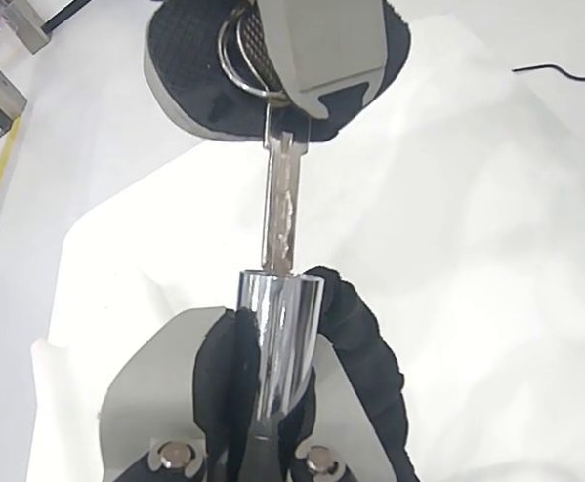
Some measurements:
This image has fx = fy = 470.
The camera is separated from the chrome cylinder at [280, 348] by 9.7 cm.
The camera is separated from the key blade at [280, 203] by 11.1 cm.
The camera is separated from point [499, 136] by 46.9 cm.
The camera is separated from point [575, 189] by 40.0 cm.
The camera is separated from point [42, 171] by 272.1 cm.
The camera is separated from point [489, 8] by 176.9 cm.
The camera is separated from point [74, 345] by 51.1 cm.
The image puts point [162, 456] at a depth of 7.3 cm.
